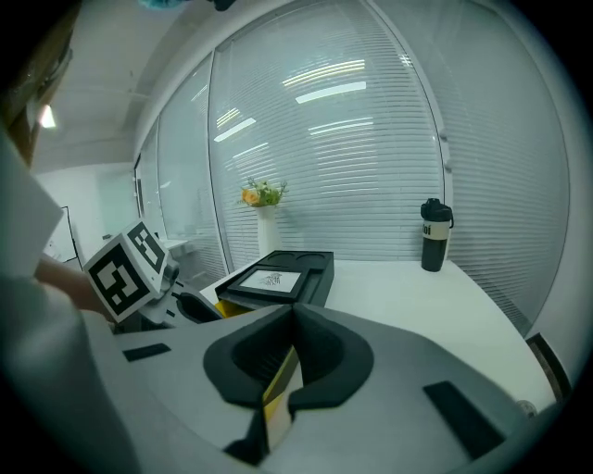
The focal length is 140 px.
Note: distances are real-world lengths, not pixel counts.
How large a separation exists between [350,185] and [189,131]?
1.182 meters

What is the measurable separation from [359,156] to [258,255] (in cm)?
64.8

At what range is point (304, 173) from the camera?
52.4cm

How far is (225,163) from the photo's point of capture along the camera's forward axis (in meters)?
0.672

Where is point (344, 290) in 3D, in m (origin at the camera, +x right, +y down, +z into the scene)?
(0.129, 0.152, 0.354)

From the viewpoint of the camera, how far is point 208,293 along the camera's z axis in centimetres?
37.4

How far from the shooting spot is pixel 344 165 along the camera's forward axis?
1.498 ft

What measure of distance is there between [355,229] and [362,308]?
29.9cm

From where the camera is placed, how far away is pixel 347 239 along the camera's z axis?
1.701 feet

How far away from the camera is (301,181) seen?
0.537 m

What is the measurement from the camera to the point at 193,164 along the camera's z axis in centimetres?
78.9

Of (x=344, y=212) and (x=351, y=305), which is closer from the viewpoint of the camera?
(x=351, y=305)

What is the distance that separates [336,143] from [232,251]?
79.3 cm

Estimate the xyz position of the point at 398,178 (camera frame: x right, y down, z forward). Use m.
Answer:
(0.343, -0.189, 0.392)

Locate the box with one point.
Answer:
[280,388]

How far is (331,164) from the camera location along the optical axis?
18.67 inches

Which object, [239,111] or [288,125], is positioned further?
[239,111]

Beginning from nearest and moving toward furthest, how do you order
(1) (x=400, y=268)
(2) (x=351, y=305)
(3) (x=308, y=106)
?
(2) (x=351, y=305) → (1) (x=400, y=268) → (3) (x=308, y=106)
